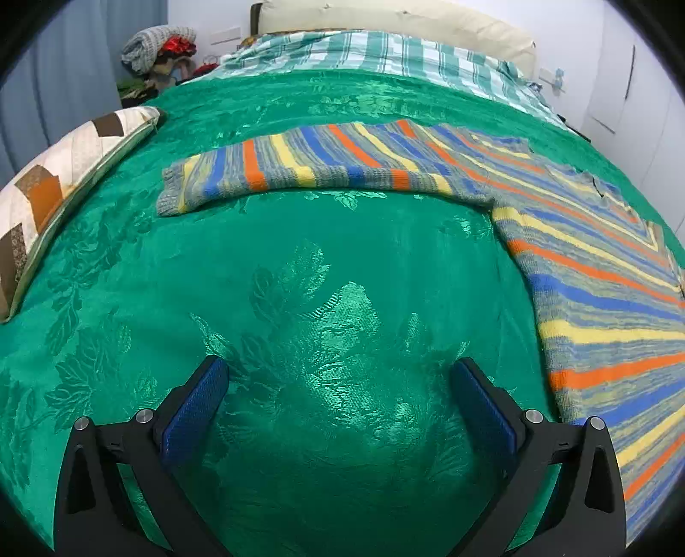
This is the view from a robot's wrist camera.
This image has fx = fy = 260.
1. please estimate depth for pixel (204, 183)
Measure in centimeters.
15.8
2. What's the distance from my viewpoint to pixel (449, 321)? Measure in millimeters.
111
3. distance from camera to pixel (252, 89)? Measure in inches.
16.3
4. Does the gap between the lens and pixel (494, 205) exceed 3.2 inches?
Yes
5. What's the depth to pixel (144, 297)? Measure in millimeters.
105
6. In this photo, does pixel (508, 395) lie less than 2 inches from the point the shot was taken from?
No
